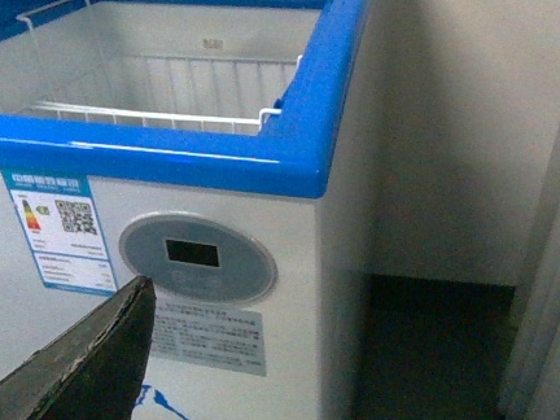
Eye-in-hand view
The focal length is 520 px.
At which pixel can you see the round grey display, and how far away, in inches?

(196, 257), 14.3 inches

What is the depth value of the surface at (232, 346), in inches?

16.1

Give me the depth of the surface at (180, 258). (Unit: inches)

14.5

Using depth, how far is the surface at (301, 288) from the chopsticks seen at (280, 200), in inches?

Not in view.

